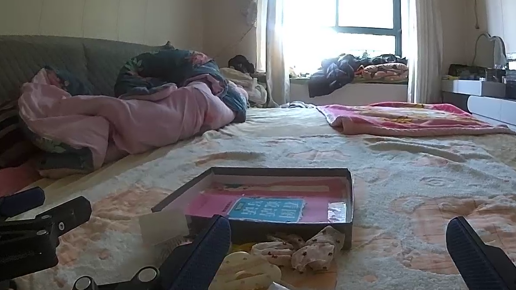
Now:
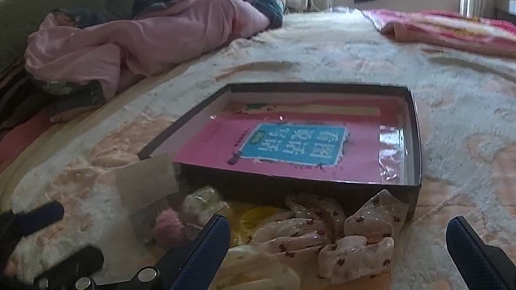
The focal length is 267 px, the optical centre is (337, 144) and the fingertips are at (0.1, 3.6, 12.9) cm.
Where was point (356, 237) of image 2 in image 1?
[313, 245]
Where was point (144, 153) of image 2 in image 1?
[157, 208]
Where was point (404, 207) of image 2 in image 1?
[342, 235]
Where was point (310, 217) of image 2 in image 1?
[284, 242]
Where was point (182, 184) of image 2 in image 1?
[192, 229]
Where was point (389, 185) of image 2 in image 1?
[332, 223]
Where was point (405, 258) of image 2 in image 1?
[346, 265]
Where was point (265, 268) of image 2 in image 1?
[259, 266]
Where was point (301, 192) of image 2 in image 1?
[276, 232]
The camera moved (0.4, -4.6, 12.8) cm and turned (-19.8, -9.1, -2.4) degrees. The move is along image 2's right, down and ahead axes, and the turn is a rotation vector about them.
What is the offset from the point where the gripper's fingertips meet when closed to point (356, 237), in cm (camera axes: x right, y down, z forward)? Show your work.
Same point in image 1: (313, 245)
Lens distortion: small
With the camera's turn undone = (313, 245) rotated by (19.8, 9.1, 2.4) degrees = (354, 148)
Parallax in y = 148 − 237 = -89 px
Pixels from centre = 148 − 144 = 4 px
Depth = (focal length × move down − pixels from centre × move ahead) / parallax = (267 × (-4.6) − 4 × 12.8) / (-89) = (-1228.2 − 51.2) / (-89) = -1279.4 / (-89) = 14.4 cm
Right of the camera ≈ 1.1 cm
Down from the camera ≈ 5.2 cm
From the fingertips = (right, down, depth) − fingertips = (1.1, 5.2, 14.4) − (0.1, 3.6, 12.9) = (1.0, 1.6, 1.5) cm
Is that point where the fingertips would close? no
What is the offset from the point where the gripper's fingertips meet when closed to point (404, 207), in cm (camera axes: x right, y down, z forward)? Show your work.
Same point in image 1: (342, 235)
Lens distortion: small
With the camera's turn undone = (342, 235) rotated by (19.8, 9.1, 2.4) degrees = (382, 141)
Parallax in y = 141 − 207 = -66 px
Pixels from centre = 141 − 144 = -3 px
Depth = (focal length × move down − pixels from centre × move ahead) / parallax = (267 × (-4.6) − (-3) × 12.8) / (-66) = (-1228.2 − (-38.4)) / (-66) = -1189.8 / (-66) = 18.0 cm
Right of the camera ≈ 4.7 cm
Down from the camera ≈ 4.4 cm
From the fingertips = (right, down, depth) − fingertips = (4.7, 4.4, 18.0) − (0.1, 3.6, 12.9) = (4.6, 0.8, 5.1) cm
Is that point where the fingertips would close? no
